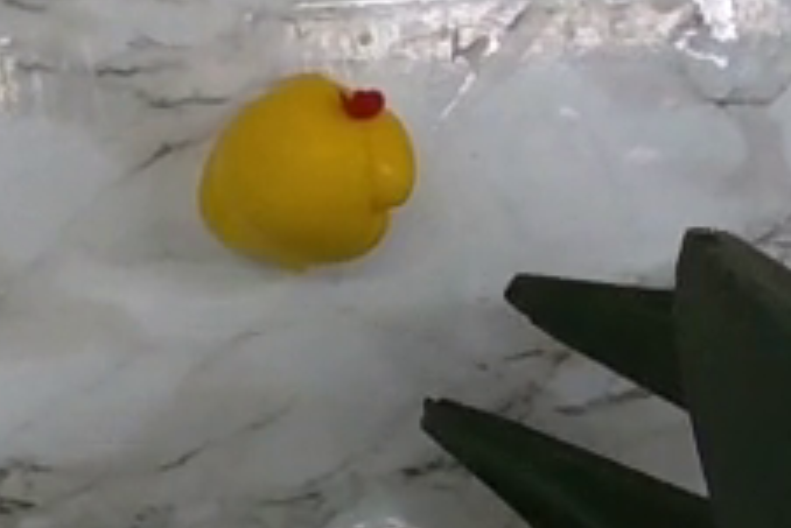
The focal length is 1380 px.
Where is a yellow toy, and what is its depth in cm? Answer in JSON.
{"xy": [309, 169], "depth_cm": 26.5}
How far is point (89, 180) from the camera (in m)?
0.307
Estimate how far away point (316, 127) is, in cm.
26.7
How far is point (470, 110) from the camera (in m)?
0.331
